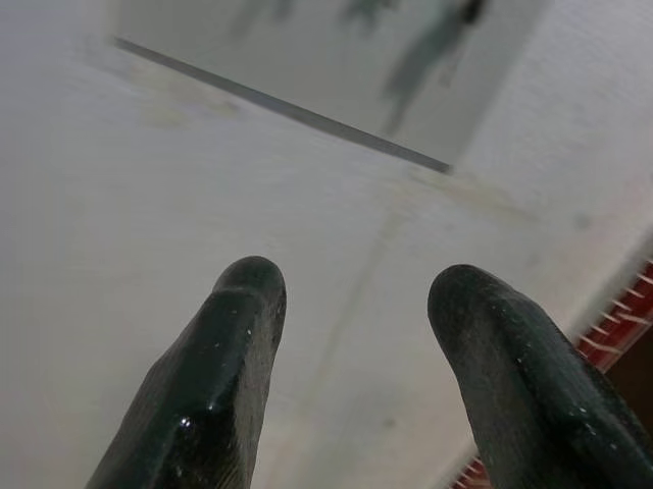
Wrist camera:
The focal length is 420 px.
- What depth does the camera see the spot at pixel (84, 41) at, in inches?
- about 11.7 in
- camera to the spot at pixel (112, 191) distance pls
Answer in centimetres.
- about 36.1 cm
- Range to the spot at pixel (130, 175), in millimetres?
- about 355 mm
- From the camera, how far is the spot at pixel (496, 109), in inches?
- about 13.8 in
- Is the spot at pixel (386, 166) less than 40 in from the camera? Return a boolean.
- true
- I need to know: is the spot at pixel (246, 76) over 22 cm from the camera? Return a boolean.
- true
